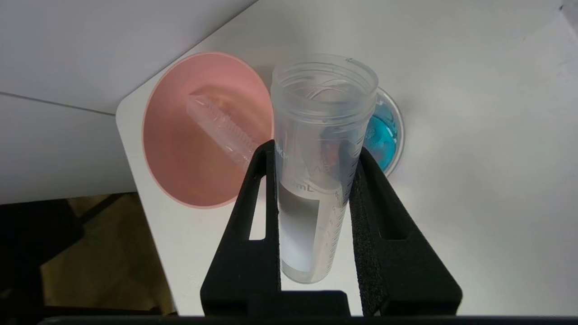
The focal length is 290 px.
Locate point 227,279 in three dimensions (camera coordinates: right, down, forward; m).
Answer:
(-0.014, 0.028, 0.069)

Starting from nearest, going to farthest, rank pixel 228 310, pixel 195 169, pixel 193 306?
1. pixel 228 310
2. pixel 195 169
3. pixel 193 306

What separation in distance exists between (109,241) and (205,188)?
135.3 centimetres

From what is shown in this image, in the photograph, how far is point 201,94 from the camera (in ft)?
1.064

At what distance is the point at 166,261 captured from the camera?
38.3 cm

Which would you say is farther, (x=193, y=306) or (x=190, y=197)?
(x=193, y=306)

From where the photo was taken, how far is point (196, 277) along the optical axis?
1.205 feet

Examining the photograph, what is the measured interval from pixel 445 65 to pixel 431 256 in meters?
0.257

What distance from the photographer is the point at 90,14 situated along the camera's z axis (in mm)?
269

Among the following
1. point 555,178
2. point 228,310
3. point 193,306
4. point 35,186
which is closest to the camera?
point 228,310

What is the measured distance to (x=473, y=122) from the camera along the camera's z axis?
0.264 metres

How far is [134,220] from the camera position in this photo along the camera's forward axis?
133.7 cm

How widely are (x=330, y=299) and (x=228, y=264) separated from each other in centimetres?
2.6

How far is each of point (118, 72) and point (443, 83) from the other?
0.367 meters

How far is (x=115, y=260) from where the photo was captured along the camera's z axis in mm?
1363

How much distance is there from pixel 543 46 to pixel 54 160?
660 mm

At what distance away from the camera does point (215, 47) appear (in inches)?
14.25

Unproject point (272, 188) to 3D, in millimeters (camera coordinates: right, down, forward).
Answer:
(-5, 10, 103)

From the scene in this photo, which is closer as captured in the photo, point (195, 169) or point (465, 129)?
point (465, 129)

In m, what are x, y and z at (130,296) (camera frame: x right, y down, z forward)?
(-0.717, 0.626, 1.328)

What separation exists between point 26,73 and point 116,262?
1.318 meters

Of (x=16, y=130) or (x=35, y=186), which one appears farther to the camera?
(x=35, y=186)

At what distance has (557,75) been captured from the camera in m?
0.242
